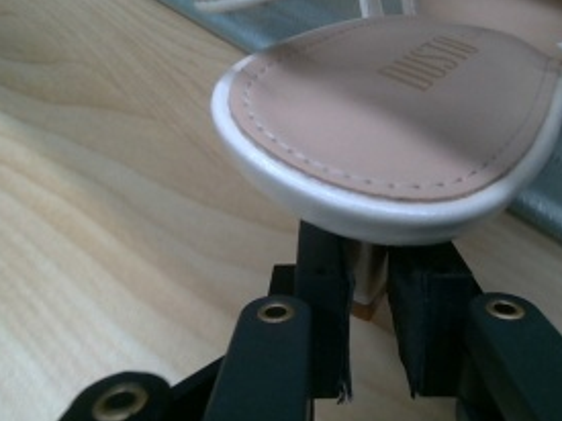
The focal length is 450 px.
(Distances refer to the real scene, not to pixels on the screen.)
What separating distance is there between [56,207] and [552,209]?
0.559ft

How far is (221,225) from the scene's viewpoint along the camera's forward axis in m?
0.154

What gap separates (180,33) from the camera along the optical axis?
0.206 meters

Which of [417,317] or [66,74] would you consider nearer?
[417,317]

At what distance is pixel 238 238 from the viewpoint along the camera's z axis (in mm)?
150

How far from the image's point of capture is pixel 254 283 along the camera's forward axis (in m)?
0.142

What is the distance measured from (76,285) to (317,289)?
4.19 inches

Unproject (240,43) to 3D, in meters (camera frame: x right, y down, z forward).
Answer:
(-0.017, -0.071, 0.192)

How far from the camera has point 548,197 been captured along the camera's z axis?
137 millimetres

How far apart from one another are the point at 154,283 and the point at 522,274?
115mm

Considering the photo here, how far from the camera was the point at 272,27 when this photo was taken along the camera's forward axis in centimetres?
19.6

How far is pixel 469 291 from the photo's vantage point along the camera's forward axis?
7.1cm

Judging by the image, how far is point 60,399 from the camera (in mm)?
134

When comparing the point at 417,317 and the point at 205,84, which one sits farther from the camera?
the point at 205,84

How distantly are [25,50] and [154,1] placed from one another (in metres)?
0.062

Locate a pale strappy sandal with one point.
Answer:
(397, 117)

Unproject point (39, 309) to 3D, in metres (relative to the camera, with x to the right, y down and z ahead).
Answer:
(-0.076, 0.031, 0.149)

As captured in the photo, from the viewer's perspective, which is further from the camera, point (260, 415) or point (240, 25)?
point (240, 25)
